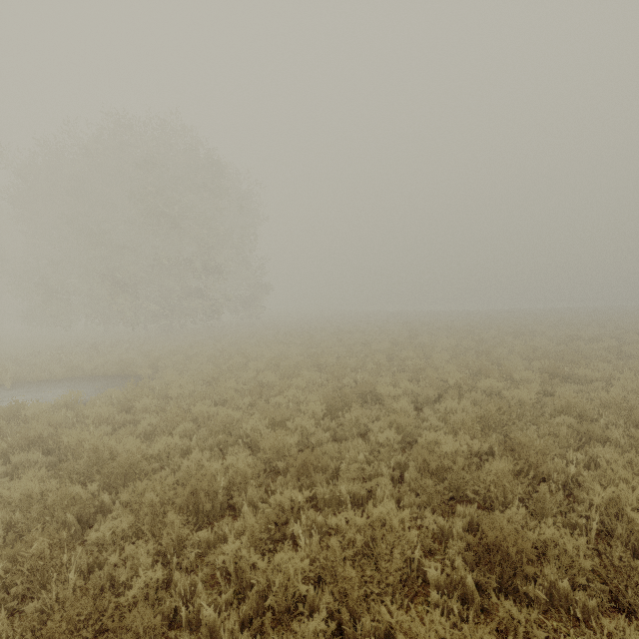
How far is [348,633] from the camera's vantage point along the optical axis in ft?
8.89

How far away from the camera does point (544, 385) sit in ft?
29.0

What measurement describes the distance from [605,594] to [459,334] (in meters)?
17.2

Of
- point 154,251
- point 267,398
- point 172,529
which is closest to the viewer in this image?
point 172,529

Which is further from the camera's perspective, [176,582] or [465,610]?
[176,582]

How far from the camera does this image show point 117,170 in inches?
935

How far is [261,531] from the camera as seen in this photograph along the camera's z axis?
3.86 m

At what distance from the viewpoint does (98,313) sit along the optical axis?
2623cm

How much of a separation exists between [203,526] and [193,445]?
222 centimetres

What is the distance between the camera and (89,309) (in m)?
27.3

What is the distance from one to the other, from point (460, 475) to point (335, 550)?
7.73 feet

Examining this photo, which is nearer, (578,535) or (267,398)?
(578,535)

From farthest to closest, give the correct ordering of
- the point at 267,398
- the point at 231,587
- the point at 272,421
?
the point at 267,398 > the point at 272,421 > the point at 231,587

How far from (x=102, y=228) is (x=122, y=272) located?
400cm

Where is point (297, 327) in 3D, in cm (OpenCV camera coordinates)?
(-200, 75, 2838)

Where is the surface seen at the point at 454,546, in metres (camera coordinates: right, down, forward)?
(1.54, 2.59, 3.64)

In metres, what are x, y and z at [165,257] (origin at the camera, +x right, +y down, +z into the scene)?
(-10.98, -4.44, 22.75)

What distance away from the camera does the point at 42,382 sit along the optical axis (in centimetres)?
1327

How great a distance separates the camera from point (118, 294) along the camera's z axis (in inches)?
835

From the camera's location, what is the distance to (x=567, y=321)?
2345 centimetres

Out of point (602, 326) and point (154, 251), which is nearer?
point (602, 326)

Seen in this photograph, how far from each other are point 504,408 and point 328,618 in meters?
5.31
